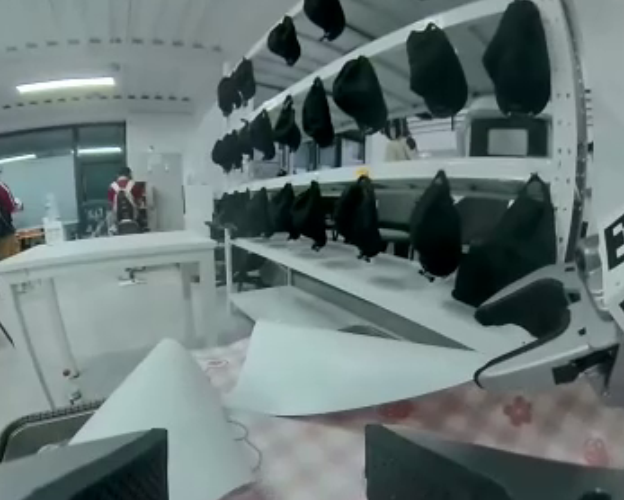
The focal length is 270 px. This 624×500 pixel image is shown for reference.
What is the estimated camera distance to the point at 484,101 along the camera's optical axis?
0.744 metres

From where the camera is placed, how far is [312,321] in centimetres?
168.4

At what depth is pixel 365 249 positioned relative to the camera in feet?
2.934

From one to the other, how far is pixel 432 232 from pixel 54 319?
165.4 centimetres

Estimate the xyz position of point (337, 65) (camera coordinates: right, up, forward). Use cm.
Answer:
(10.9, 67.9, 94.3)

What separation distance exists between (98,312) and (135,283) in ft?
2.712

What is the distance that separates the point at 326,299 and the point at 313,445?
1.861 metres

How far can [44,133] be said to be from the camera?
9.309 ft

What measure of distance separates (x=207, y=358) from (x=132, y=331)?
175.8 cm

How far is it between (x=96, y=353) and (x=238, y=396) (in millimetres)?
1690

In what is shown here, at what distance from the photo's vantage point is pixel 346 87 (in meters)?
0.824

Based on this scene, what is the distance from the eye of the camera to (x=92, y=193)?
345.0 cm

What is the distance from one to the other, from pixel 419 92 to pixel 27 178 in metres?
4.937

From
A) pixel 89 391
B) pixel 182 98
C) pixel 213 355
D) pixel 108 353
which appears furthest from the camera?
pixel 182 98

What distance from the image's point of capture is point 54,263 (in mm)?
655

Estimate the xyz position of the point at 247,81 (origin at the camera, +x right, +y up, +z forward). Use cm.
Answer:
(-34.1, 99.3, 147.1)

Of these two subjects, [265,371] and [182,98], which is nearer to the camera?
[265,371]

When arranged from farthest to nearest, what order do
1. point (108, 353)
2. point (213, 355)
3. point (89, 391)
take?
point (108, 353) → point (89, 391) → point (213, 355)

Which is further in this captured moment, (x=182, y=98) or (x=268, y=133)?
(x=182, y=98)

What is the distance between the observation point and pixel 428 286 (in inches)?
38.72

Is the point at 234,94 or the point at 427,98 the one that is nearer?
the point at 427,98

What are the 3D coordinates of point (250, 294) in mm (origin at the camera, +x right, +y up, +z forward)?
(-488, -349, 2117)

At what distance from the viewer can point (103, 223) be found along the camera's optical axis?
11.772 ft
